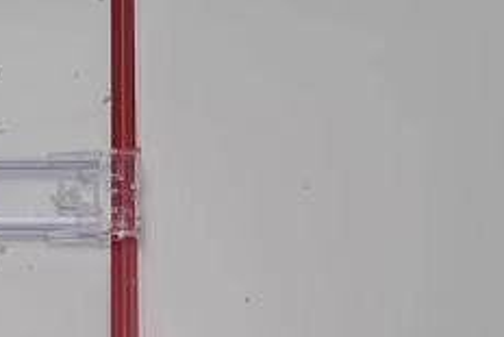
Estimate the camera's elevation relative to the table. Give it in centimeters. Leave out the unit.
33.5
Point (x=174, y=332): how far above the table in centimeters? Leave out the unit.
0.0
